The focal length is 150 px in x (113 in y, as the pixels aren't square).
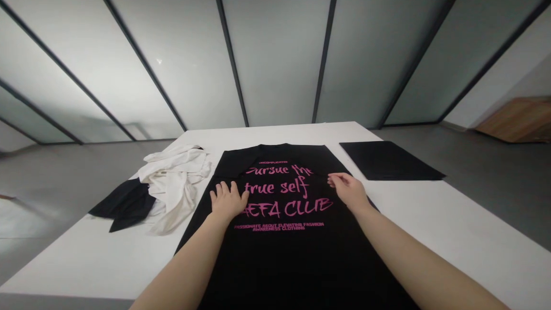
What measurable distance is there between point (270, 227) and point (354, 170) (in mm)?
424

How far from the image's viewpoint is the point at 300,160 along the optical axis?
693mm

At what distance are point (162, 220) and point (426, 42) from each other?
2.862 m

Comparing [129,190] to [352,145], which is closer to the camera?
[129,190]

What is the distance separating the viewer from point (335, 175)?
0.499m

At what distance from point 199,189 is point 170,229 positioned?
17.4cm

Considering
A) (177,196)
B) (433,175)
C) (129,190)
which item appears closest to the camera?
(177,196)

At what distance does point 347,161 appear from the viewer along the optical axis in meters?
0.676

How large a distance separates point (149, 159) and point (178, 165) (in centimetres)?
16.9

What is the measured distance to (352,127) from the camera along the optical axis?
100.9 centimetres

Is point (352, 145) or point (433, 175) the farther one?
point (352, 145)

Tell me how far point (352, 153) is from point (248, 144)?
523 mm

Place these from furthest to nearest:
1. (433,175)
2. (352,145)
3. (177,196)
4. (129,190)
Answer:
(352,145) → (433,175) → (129,190) → (177,196)

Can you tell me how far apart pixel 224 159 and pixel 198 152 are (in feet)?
0.542

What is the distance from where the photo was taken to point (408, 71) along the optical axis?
6.238ft

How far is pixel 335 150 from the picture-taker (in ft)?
2.465

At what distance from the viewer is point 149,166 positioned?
600mm

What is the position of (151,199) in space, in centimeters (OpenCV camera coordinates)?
(-44.2, 21.0, 49.9)

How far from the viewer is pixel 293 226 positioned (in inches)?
16.73

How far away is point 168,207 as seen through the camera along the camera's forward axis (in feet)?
1.511

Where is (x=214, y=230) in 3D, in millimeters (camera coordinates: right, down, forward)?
(-151, 247, 368)

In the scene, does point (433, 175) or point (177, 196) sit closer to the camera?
point (177, 196)

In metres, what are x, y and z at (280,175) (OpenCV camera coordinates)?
(0.016, 0.107, 0.599)
